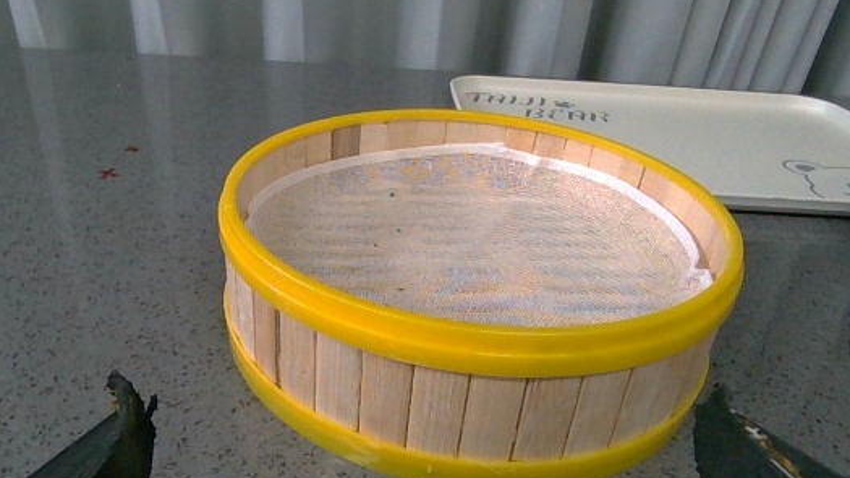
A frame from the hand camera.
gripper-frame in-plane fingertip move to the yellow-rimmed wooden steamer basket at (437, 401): 2 centimeters right, 6 centimeters down.
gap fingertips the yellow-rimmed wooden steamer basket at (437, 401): 11 centimeters.
